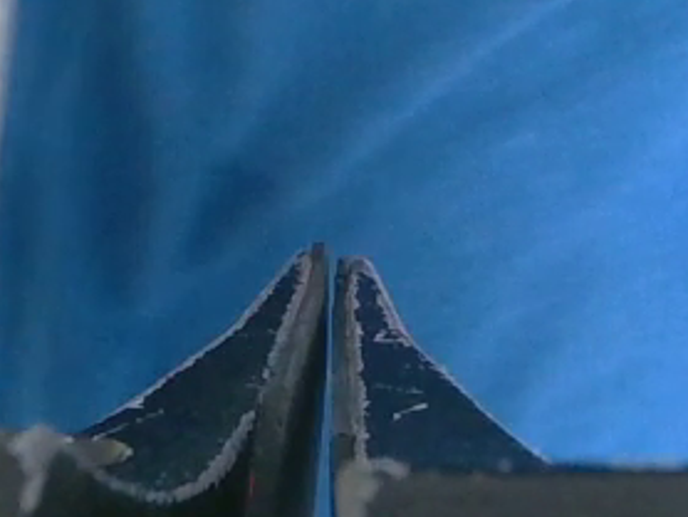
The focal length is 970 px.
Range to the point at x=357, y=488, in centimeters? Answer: about 3.4 cm
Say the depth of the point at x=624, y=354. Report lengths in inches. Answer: about 10.5 in
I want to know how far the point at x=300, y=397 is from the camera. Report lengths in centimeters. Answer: about 9.5 cm
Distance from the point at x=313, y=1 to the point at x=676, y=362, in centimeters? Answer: about 16.9 cm
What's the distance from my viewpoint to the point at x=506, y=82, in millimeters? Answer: about 199 mm
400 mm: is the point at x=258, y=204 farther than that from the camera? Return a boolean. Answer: false
